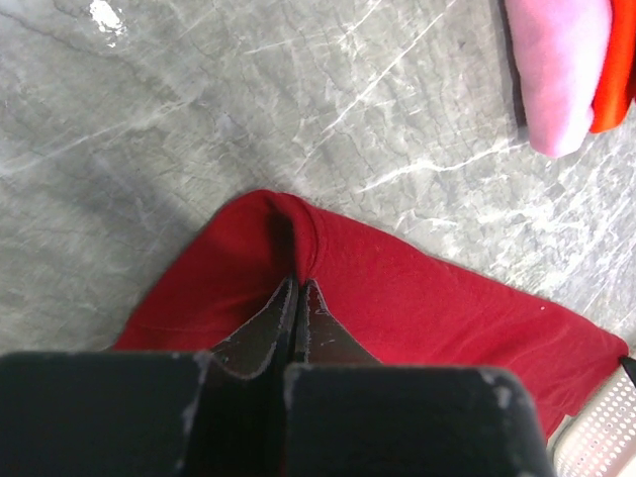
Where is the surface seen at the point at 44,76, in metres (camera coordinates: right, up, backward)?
(-0.070, 0.042, -0.101)

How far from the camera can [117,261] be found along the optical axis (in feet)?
0.429

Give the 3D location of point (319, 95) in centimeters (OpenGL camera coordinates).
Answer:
(0.0, 5.3, -14.6)

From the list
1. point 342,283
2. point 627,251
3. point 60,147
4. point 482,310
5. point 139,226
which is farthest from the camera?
point 627,251

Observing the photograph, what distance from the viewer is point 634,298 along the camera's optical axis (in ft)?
1.738

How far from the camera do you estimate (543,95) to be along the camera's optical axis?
0.612 ft

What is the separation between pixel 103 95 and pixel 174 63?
2.2 cm

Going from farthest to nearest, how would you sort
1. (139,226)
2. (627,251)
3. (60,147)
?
(627,251), (139,226), (60,147)

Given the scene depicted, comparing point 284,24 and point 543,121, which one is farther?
point 543,121

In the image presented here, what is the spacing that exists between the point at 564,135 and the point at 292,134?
0.142m

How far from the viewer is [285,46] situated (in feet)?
0.431

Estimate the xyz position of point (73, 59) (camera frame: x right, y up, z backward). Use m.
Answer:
(-0.064, 0.047, -0.102)

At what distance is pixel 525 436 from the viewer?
3.0 cm

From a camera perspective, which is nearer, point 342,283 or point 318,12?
point 318,12

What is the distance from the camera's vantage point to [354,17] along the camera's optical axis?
0.140 meters

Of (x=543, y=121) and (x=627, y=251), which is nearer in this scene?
(x=543, y=121)

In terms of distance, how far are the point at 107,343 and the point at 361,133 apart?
0.126m

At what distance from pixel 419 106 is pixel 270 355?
0.452ft

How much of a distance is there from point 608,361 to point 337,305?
1.735 feet

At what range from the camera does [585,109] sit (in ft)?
0.624

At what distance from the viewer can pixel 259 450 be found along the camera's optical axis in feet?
0.207

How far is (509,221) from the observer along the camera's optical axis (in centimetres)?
26.0

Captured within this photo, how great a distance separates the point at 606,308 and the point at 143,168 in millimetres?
549
